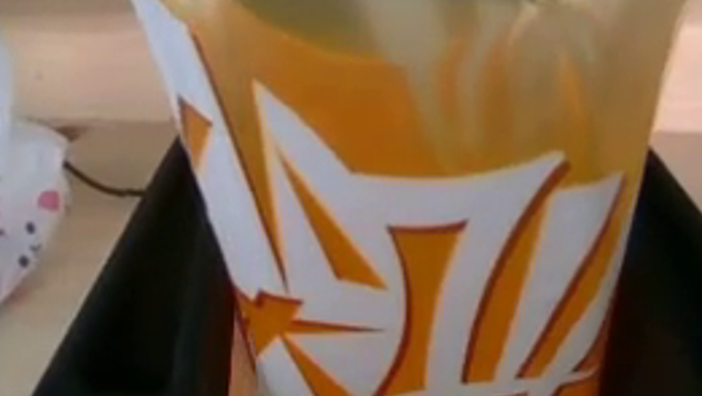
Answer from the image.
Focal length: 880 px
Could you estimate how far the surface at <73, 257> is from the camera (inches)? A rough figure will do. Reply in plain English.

The distance from the camera to the surface at <73, 257> is 24 in.

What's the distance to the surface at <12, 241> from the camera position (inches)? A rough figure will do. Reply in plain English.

From the viewpoint of this photo, the surface at <12, 241> is 21 in away.

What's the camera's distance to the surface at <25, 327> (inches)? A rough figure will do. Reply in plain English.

The distance from the camera to the surface at <25, 327> is 21 in.

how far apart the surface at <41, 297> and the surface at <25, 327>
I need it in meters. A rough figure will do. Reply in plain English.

The estimated distance from the surface at <25, 327> to the surface at <41, 297> is 0.04 m.

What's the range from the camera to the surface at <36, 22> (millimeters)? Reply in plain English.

The surface at <36, 22> lies at roughly 797 mm from the camera.

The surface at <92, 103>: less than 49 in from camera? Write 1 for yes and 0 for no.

1

